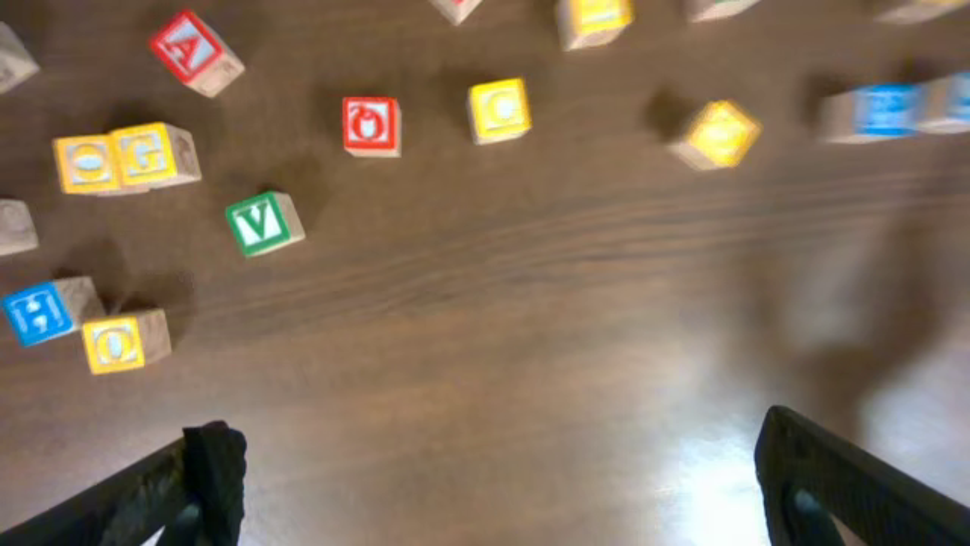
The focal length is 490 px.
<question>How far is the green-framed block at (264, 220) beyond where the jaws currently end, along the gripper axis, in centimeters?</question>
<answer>21.7 cm.</answer>
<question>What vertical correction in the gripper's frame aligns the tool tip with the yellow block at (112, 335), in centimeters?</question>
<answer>Down 9.1 cm.</answer>
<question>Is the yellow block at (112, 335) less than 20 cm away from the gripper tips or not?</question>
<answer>No.</answer>
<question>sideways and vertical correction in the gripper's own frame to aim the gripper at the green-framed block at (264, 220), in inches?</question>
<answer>Left 5.4 in, down 1.3 in.</answer>
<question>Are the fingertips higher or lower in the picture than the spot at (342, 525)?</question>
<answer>Higher.</answer>
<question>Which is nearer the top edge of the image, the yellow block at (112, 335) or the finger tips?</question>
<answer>The yellow block at (112, 335).</answer>
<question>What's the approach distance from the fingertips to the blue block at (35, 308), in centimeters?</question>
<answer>17.7 cm.</answer>
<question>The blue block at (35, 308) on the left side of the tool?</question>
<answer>Yes.</answer>
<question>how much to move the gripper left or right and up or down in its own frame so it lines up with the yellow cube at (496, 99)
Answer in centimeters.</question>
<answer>Right 0.6 cm, up 3.5 cm.</answer>
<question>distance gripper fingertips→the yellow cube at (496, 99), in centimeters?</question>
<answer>25.1 cm.</answer>
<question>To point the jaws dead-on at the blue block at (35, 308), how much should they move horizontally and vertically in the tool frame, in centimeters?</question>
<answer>Left 26.5 cm, down 7.2 cm.</answer>
